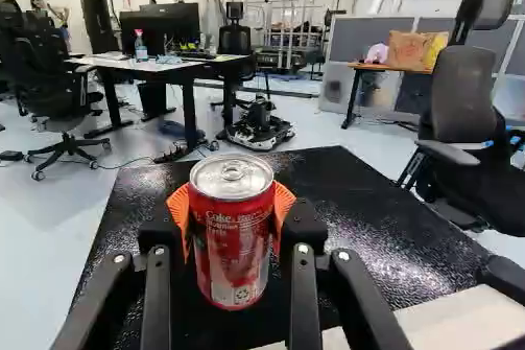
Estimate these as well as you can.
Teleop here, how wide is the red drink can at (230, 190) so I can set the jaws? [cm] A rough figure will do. 5 cm
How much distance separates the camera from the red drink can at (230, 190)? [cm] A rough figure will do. 15 cm
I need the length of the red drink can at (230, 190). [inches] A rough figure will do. 4 in
